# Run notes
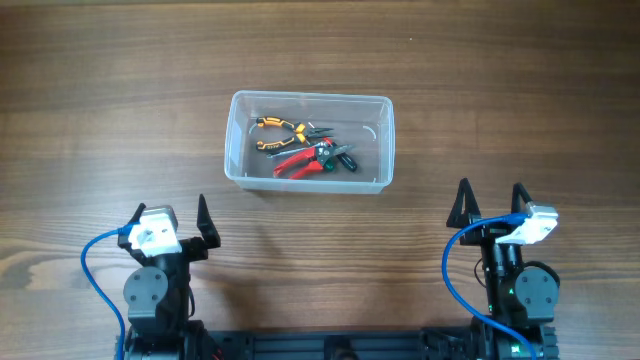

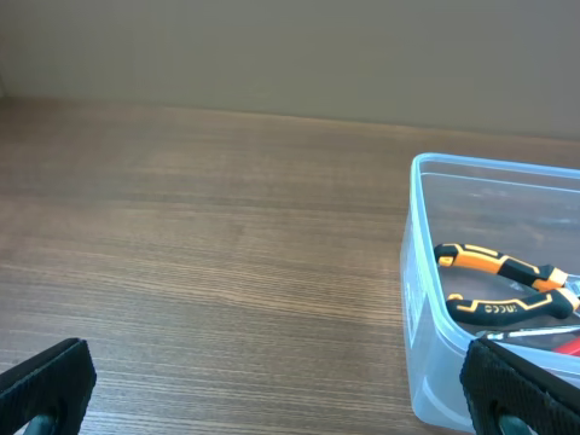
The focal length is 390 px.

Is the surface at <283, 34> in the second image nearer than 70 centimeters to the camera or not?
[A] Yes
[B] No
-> [A]
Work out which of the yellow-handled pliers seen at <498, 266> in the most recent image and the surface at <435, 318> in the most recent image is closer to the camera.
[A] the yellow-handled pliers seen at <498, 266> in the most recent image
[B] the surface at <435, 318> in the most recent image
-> [B]
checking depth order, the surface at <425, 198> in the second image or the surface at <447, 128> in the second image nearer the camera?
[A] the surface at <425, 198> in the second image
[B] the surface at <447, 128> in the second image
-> [A]
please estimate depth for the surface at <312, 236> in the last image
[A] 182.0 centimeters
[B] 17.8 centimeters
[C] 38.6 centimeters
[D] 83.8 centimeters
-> [C]
